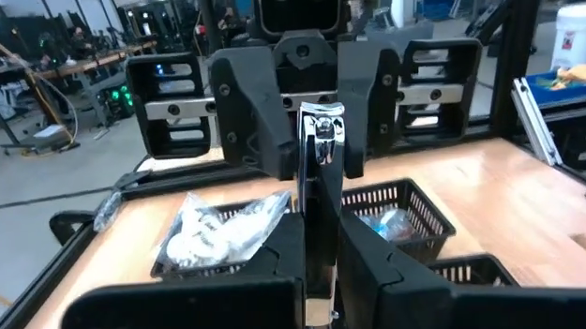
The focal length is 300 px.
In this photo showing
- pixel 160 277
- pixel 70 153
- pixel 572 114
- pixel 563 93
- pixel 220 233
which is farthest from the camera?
pixel 70 153

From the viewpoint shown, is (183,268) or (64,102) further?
(64,102)

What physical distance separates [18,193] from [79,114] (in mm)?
1708

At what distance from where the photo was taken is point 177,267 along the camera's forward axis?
331 millimetres

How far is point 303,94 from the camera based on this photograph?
0.545 feet

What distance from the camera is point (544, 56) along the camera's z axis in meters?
3.49

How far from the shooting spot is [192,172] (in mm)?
593

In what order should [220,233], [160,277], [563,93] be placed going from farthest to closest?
[563,93] > [220,233] > [160,277]

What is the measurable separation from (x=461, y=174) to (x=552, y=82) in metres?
2.90

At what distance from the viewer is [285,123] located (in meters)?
0.12

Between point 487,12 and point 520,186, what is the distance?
0.28m

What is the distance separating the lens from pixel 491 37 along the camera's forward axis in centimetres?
48.5

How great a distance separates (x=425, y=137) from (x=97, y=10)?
5.49 metres

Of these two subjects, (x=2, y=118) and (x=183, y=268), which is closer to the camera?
(x=183, y=268)

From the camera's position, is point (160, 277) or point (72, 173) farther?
point (72, 173)

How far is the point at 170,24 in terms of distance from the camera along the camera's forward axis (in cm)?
473.8

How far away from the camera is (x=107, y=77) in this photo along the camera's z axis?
182.21 inches

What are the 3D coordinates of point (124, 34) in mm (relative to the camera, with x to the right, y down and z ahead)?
(-2563, -1979, 4591)

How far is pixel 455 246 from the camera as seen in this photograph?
34.9 cm

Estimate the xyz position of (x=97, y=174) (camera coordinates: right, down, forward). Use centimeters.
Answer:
(-183.5, 9.7, 283.4)

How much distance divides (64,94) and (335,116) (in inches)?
193.85

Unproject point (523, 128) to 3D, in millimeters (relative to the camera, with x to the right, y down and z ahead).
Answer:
(407, -63, 530)

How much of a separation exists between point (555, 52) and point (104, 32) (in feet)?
18.73
